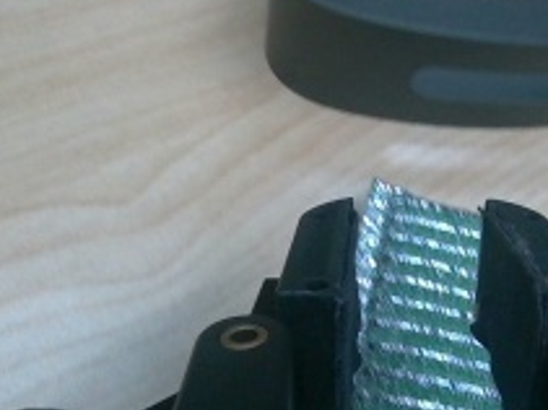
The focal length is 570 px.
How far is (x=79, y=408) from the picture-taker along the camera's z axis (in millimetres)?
143

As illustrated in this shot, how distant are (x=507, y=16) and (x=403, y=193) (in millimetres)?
100

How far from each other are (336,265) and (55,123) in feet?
0.44

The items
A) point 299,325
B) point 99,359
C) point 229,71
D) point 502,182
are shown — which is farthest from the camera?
point 229,71

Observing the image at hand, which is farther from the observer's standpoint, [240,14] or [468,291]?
[240,14]

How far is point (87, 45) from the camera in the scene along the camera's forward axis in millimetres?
203

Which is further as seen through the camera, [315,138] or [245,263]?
[315,138]

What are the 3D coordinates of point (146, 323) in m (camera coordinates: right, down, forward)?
(-0.032, 0.031, 0.154)

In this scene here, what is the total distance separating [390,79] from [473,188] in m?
0.04

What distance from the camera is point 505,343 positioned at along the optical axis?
0.08m

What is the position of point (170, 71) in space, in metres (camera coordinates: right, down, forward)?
(-0.033, -0.044, 0.199)

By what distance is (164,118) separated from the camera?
18.8 centimetres

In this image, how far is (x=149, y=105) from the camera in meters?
0.19

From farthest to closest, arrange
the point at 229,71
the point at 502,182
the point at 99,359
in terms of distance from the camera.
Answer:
the point at 229,71, the point at 502,182, the point at 99,359

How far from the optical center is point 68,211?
6.73 inches

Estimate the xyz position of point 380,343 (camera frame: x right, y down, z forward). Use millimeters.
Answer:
(29, 37, 147)

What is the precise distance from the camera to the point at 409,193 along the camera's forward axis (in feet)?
0.56

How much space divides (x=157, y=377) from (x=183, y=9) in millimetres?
132

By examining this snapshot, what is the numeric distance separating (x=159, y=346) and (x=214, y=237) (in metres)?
0.03

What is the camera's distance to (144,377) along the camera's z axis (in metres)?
0.15

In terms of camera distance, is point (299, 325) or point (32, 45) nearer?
point (299, 325)

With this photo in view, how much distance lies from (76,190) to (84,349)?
1.88 inches

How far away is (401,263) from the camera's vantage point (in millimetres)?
159
